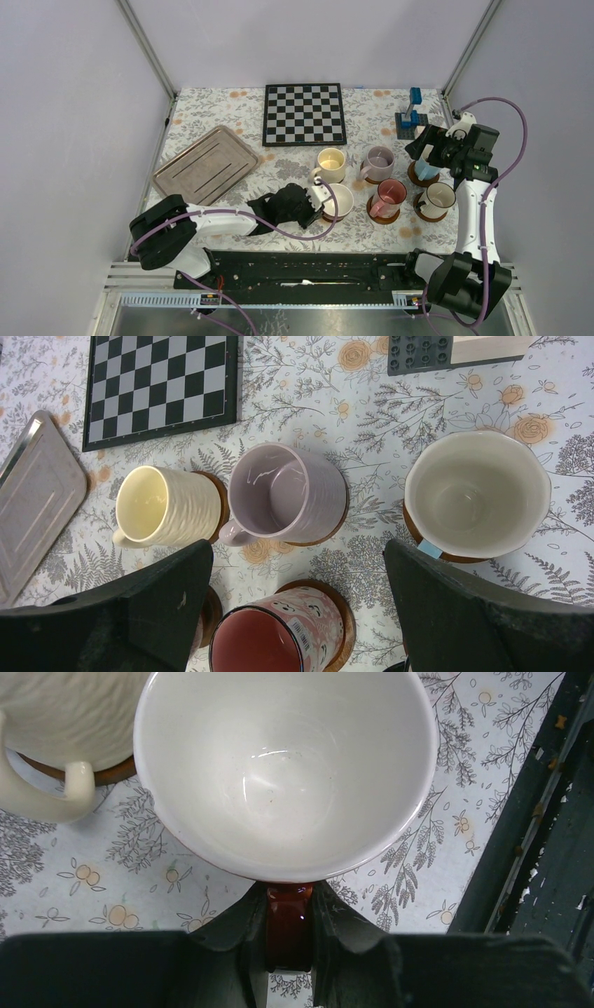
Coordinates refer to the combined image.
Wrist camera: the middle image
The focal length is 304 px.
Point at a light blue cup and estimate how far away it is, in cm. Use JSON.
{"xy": [476, 494], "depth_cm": 28.2}
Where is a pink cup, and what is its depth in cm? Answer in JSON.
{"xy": [273, 633], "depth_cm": 24.8}
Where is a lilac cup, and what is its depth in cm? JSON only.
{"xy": [283, 494], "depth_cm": 37.5}
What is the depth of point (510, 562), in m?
0.281
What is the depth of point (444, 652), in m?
0.089
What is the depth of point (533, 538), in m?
0.276
